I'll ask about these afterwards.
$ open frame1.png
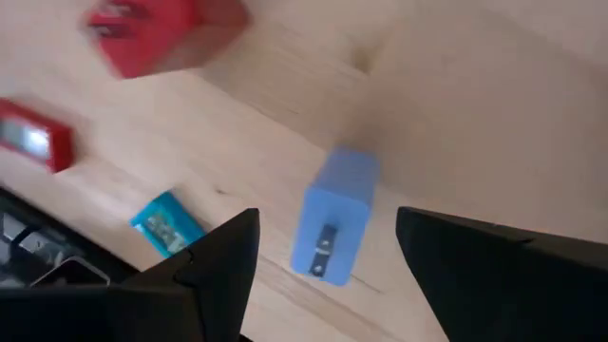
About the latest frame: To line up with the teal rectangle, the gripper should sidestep left.
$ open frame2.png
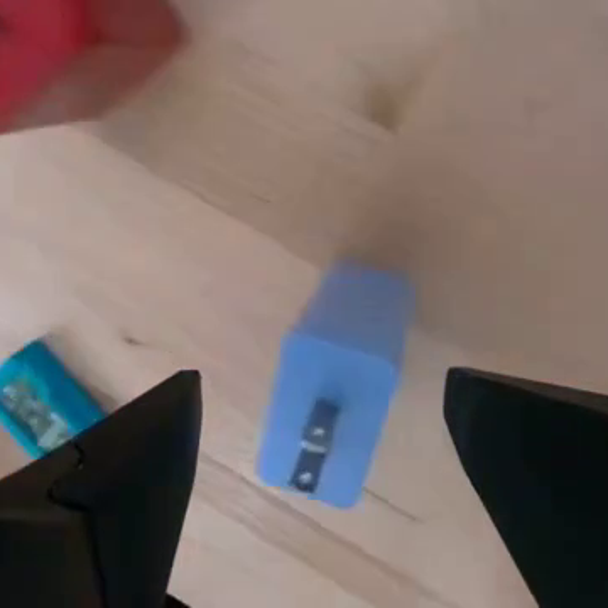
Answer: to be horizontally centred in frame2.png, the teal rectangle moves right.
